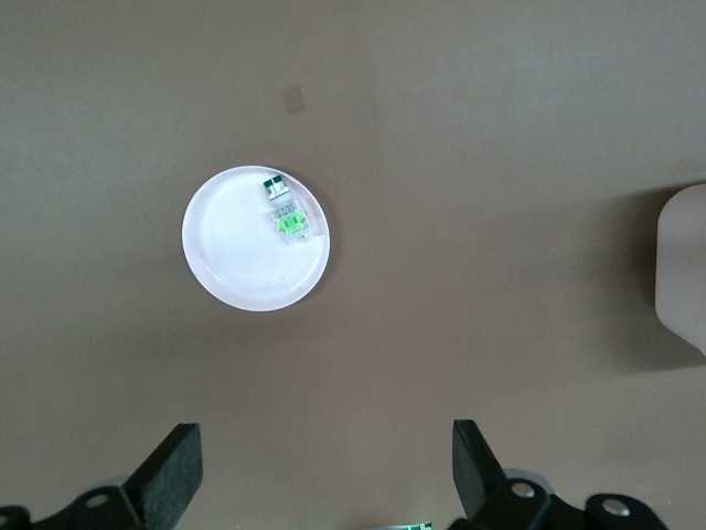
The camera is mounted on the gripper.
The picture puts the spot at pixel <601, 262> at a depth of 56.3cm.
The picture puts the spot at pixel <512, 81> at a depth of 50.5cm.
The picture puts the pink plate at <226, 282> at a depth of 56.6cm.
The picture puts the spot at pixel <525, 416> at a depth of 62.2cm.
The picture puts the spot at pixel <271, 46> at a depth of 49.6cm.
